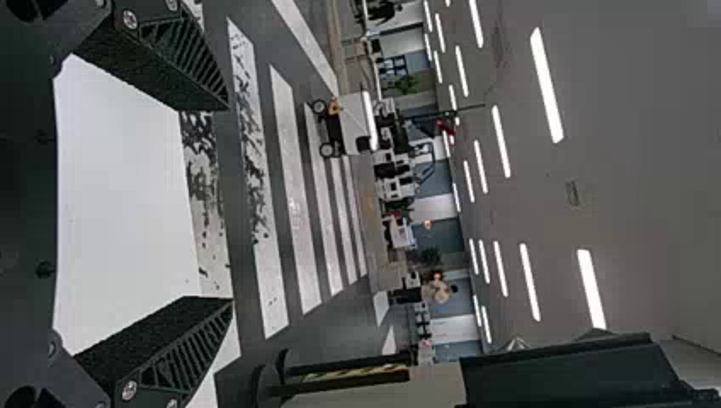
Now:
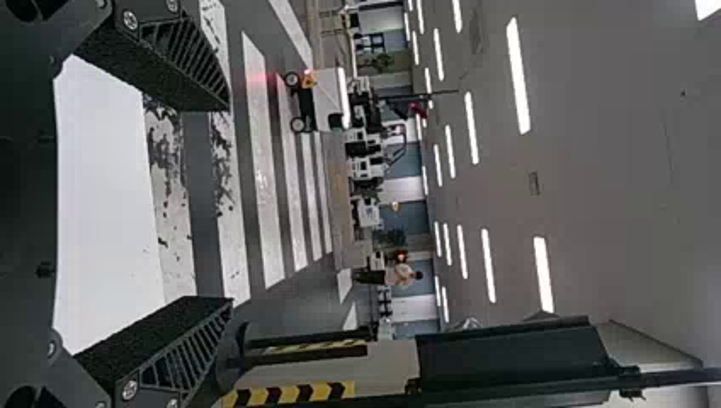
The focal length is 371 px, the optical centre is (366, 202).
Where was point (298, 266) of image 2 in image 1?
[334, 290]
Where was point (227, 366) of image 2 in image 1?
[268, 394]
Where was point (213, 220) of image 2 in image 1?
[249, 247]
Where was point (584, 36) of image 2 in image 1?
[613, 39]
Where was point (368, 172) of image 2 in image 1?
[398, 192]
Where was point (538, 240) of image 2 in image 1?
[582, 253]
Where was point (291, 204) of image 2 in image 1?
[324, 229]
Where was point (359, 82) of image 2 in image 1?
[384, 104]
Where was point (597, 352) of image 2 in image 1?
[664, 373]
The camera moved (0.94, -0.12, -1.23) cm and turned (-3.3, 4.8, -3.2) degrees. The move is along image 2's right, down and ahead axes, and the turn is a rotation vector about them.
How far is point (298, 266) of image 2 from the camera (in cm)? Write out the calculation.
Same point in image 1: (334, 290)
Lens distortion: small
With the camera's turn undone = (334, 290) rotated by (3.3, -4.8, 3.2) degrees = (299, 266)
Disparity in x = 299 - 298 = 1 px, too small to triangulate
Depth ≈ 420.3 cm
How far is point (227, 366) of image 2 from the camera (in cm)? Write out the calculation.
Same point in image 1: (268, 394)
Lens distortion: small
With the camera's turn undone = (268, 394) rotated by (3.3, -4.8, 3.2) degrees = (227, 366)
Disparity in x = 227 - 227 = 0 px, too small to triangulate
Depth ≈ 220.1 cm
